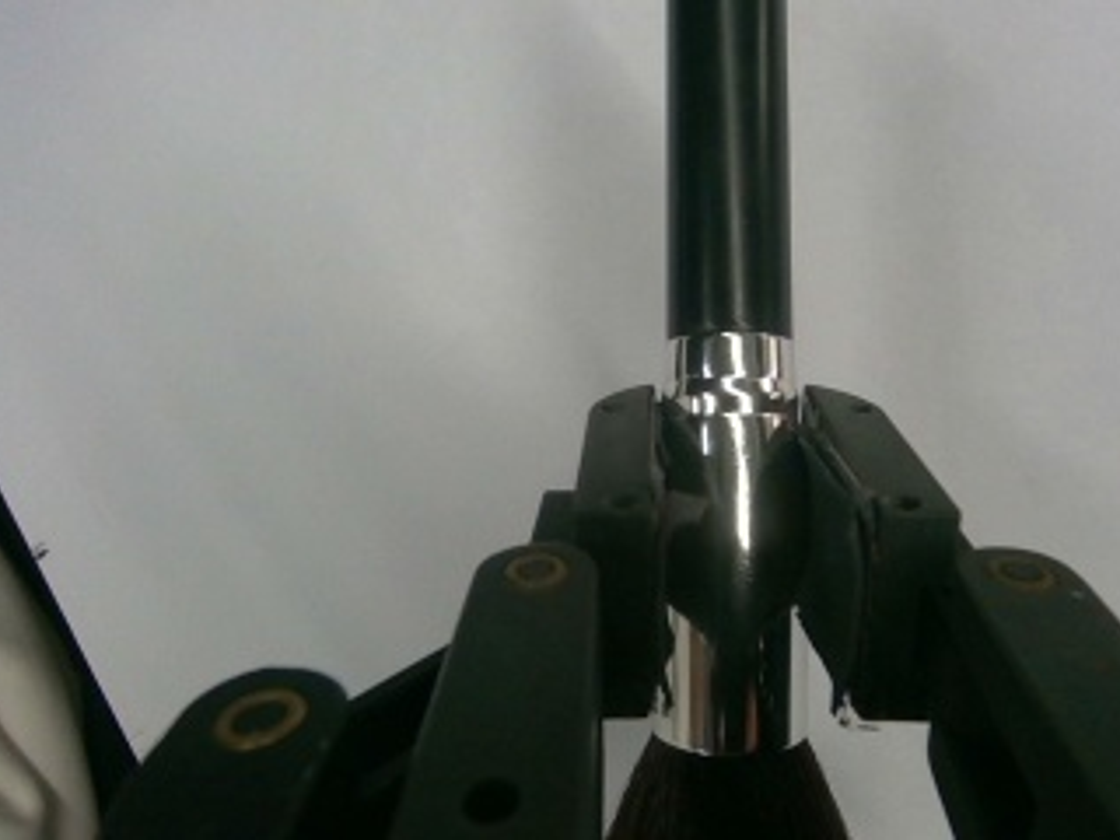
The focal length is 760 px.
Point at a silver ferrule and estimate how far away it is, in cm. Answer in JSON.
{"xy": [729, 694], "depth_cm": 8.3}
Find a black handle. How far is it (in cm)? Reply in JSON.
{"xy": [736, 89], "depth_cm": 8.9}
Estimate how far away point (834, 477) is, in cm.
8.4
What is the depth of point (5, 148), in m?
0.184
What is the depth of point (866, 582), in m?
0.074
